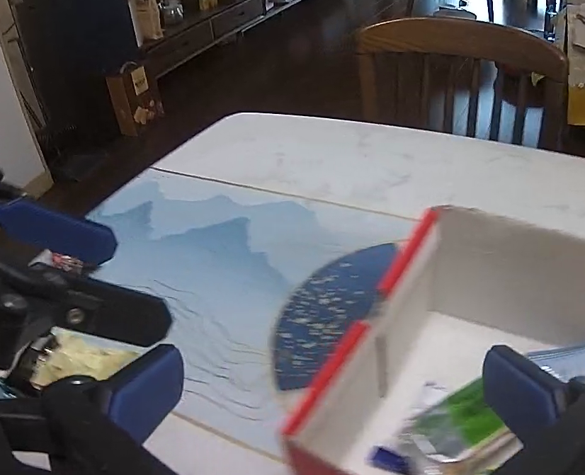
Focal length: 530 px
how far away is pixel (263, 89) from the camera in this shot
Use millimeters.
It's about 2738 millimeters away.
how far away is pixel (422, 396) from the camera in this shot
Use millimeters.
It's about 353 millimeters away.
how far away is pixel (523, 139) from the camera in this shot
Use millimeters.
It's about 2053 millimeters away.
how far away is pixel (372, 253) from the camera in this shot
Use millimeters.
It's about 503 millimeters away.
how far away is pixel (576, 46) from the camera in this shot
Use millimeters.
It's about 1596 millimeters away.
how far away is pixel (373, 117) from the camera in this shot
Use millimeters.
It's about 1119 millimeters away.
